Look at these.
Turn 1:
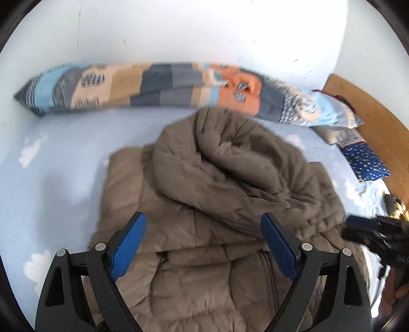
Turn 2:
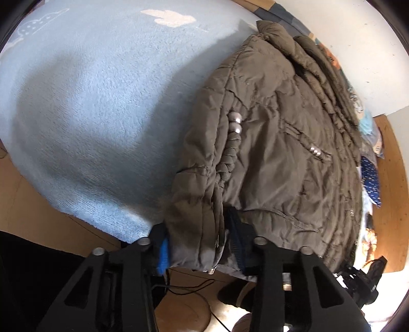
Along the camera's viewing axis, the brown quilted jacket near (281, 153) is 5.0 inches out.
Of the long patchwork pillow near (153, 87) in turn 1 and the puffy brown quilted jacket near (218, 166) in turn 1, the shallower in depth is the puffy brown quilted jacket.
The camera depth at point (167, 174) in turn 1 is 7.5 inches.
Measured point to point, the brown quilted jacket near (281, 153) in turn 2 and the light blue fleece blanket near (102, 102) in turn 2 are 6.2 inches apart.
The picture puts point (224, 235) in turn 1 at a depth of 6.7 inches.
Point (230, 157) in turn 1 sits 7.9 inches from the camera.
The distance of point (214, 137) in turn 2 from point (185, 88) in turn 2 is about 2.7 inches.
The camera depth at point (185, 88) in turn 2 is 5.4 inches.
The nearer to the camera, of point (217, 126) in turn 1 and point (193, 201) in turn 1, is point (193, 201) in turn 1.
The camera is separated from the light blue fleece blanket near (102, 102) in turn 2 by 3.9 inches.
